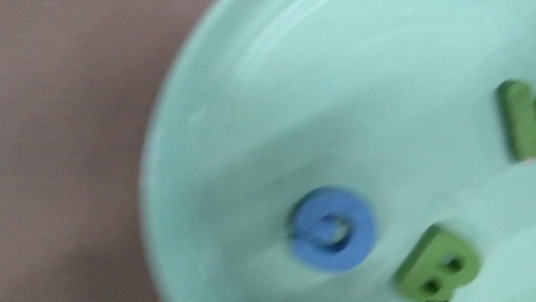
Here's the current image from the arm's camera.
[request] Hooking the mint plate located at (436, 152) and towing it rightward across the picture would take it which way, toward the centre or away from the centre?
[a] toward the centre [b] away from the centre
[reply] [b] away from the centre
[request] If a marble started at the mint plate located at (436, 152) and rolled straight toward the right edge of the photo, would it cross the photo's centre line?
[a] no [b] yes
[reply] [a] no
